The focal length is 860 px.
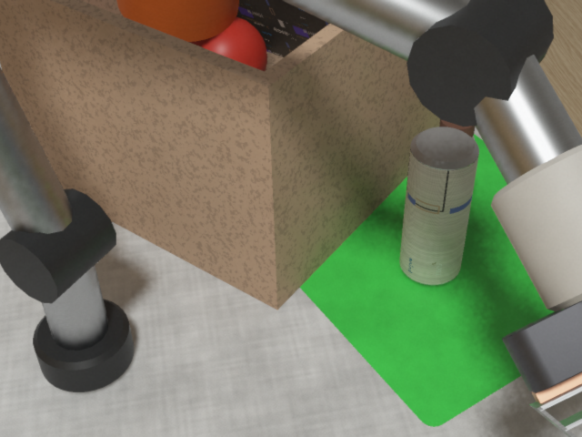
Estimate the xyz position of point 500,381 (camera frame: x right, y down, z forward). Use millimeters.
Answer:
(161, 125, 657)

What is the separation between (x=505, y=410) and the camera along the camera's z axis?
25.11 inches

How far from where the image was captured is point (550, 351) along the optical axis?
39.3 cm

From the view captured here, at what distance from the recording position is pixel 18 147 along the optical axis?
21.43 inches

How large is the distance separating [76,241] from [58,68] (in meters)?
0.195

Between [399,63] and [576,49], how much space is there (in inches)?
87.19

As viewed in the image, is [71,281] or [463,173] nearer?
[71,281]

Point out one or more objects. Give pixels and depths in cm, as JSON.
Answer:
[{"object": "can", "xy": [437, 204], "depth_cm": 66.7}]

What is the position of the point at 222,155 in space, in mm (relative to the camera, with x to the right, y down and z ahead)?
(-51, -47, 641)

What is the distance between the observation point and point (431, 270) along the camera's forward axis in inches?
28.21

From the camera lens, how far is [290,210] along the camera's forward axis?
66.4 cm

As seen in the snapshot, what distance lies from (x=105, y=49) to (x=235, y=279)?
21.6 cm

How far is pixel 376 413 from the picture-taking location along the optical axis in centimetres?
63.8

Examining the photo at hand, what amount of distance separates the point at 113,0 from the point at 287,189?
0.308 metres

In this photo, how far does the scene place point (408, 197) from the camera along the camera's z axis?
687mm

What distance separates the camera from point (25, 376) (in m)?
0.670

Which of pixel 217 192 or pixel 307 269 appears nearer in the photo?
pixel 217 192
